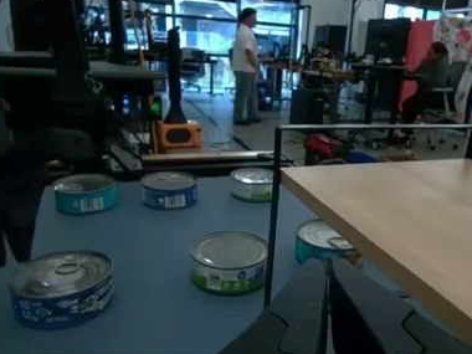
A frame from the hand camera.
Compute the x-y correction (tool frame, no approach) needed to point the gripper at the blue-sided tin at (61,286). Answer in centimeters. Answer in a sentence. The horizontal and vertical correction to target the blue-sided tin at (61,286) is 20.7 cm left and 13.2 cm down.
What's the approach distance from the fingertips to the blue-sided tin at (61,286) (centimeters)? Answer in a sentence. The gripper's remaining advance to be level with the blue-sided tin at (61,286) is 20.9 cm.
